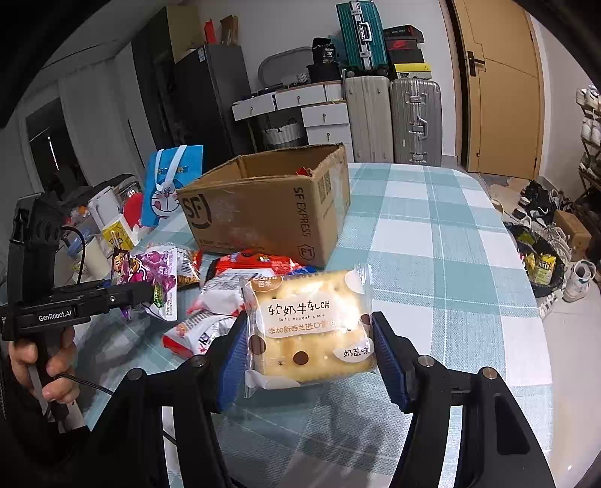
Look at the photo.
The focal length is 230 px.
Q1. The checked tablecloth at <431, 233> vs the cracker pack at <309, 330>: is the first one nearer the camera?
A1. no

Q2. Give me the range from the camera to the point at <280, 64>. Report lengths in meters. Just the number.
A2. 1.631

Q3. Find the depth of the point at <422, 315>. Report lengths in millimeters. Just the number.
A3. 204

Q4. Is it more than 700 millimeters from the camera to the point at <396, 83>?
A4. yes

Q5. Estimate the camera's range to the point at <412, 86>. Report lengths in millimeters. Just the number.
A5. 1161

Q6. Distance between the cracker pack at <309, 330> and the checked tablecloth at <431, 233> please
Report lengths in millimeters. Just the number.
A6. 269

